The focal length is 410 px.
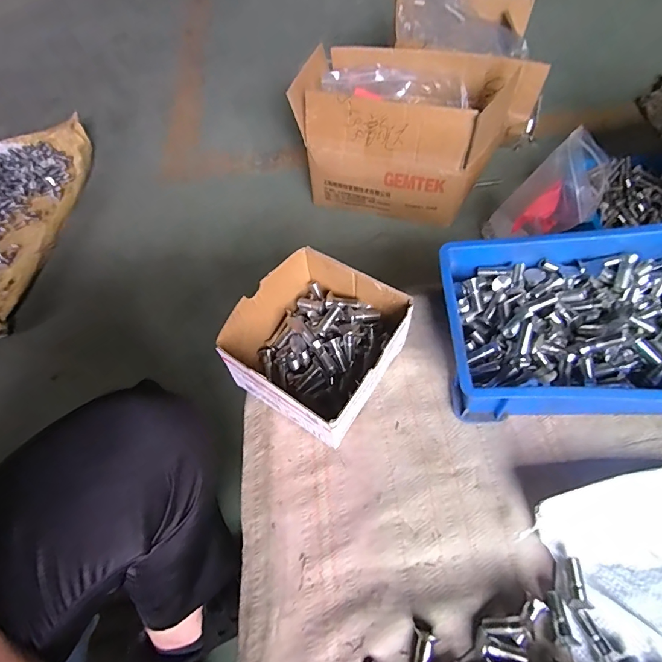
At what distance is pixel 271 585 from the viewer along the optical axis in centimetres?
34.0

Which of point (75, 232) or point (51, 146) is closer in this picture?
point (75, 232)

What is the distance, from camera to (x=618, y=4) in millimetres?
1592

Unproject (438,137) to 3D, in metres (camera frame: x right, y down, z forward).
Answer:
(0.207, -0.372, 0.790)

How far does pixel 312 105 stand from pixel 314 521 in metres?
0.79

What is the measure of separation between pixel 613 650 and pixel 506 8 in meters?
1.29

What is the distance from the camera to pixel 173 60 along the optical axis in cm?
161.8

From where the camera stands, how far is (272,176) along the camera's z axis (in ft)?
3.67

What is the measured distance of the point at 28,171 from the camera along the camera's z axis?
1.20 meters

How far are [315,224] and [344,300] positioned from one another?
61.6 centimetres

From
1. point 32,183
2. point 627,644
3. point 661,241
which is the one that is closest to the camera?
point 627,644

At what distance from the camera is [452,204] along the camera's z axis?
0.91 metres

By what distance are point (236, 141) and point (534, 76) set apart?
794 millimetres

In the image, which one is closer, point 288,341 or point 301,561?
point 301,561

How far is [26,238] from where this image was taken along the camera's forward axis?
1.06 metres

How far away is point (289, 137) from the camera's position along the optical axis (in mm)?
1232

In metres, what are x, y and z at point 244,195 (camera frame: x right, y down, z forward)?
(-0.234, -0.366, 1.107)

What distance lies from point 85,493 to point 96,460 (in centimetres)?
2.4

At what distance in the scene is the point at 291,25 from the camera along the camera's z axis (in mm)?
1659

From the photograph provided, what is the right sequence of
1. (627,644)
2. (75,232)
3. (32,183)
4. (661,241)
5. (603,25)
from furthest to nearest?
1. (603,25)
2. (32,183)
3. (75,232)
4. (661,241)
5. (627,644)

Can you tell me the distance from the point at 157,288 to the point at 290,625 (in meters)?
0.83

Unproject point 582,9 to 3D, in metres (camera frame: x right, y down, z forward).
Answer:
(0.993, -1.266, 1.620)
